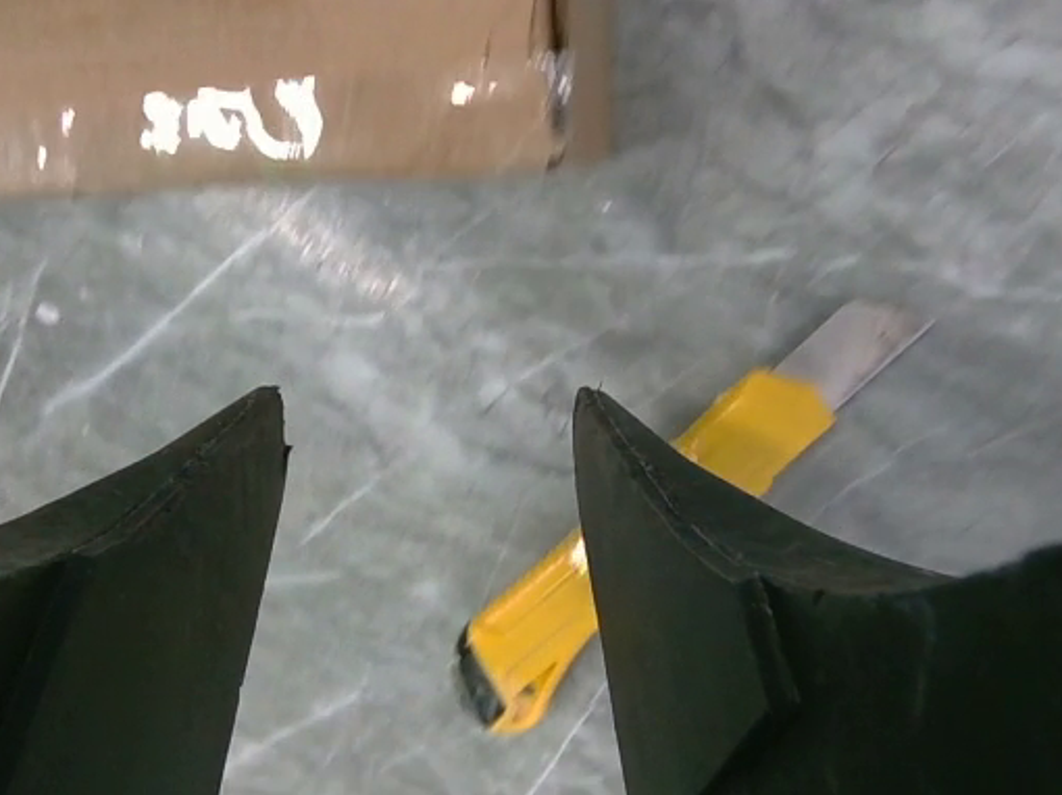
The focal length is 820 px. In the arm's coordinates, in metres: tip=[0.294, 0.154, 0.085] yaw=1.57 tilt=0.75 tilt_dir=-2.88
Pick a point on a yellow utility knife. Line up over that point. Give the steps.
Yellow utility knife: at (519, 646)
Going straight down, the gripper lands at: (504, 336)
Gap right in the picture ≈ 0.007 m
Gap up in the picture ≈ -0.082 m
Picture right, in the arm's axes = (cos(yaw), sin(yaw)) = (cos(1.57), sin(1.57)) = (0.001, 1.000)
Picture up, in the arm's axes = (-sin(yaw), cos(yaw)) = (-1.000, 0.001)
Move = gap right × picture right + gap up × picture up = 0.007 × (0.001, 1.000) + (-0.082) × (-1.000, 0.001) = (0.082, 0.007) m
Target = tip + move = (0.294, 0.154) + (0.082, 0.007) = (0.376, 0.161) m
Distance to move = √(0.082² + 0.007²) = 0.082 m
Lined up already (within 0.02 m)? 0.082 ≥ 0.02, so no
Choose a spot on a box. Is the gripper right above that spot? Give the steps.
Box: at (117, 1)
Going straight down, the gripper lands at: (504, 336)
Gap right in the picture ≈ -0.035 m
Gap up in the picture ≈ 0.066 m
Picture right, in the arm's axes = (cos(yaw), sin(yaw)) = (cos(1.57), sin(1.57)) = (0.001, 1.000)
Picture up, in the arm's axes = (-sin(yaw), cos(yaw)) = (-1.000, 0.001)
Move = gap right × picture right + gap up × picture up = -0.035 × (0.001, 1.000) + 0.066 × (-1.000, 0.001) = (-0.066, -0.035) m
Target = tip + move = (0.294, 0.154) + (-0.066, -0.035) = (0.228, 0.119) m
Distance to move = √((-0.066)² + (-0.035)²) = 0.075 m
Lined up (within 0.02 m)? 0.075 ≥ 0.02, so no
